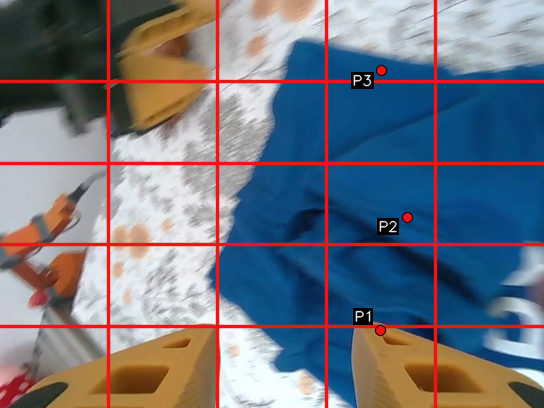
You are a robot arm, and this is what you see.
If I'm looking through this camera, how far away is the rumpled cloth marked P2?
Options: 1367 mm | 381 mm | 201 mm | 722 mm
201 mm
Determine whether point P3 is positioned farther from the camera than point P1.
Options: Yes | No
Yes
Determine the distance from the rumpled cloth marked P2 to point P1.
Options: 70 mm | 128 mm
128 mm
